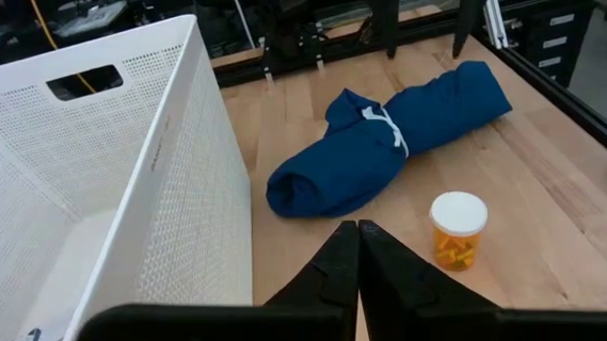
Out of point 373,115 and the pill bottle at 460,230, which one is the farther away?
Point 373,115.

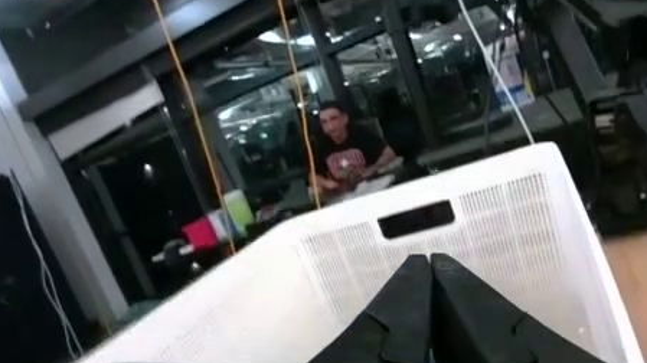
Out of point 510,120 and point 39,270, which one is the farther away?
Point 39,270.

